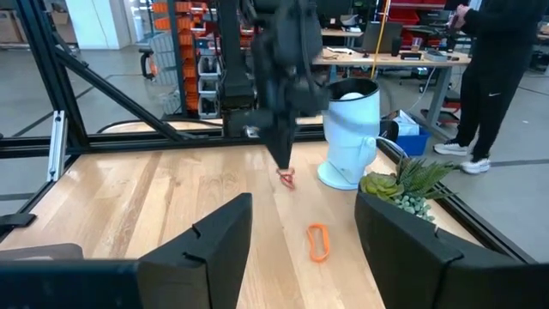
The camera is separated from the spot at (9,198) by 181.2 centimetres.
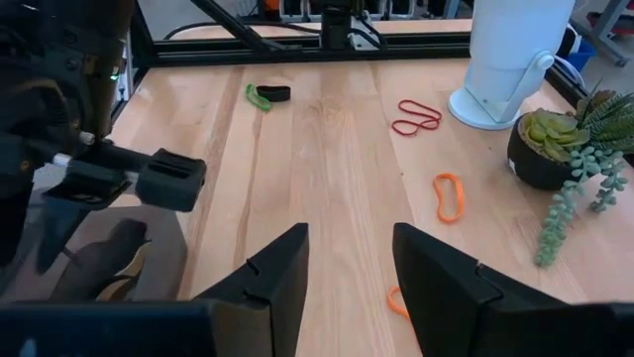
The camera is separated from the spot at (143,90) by 55.0 centimetres.
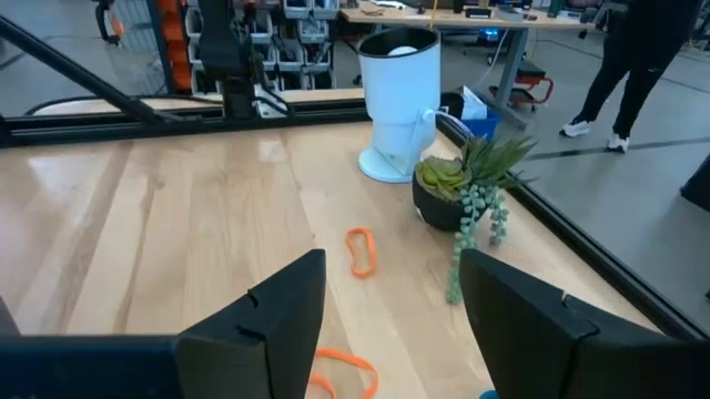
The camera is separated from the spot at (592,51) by 505.4 centimetres.
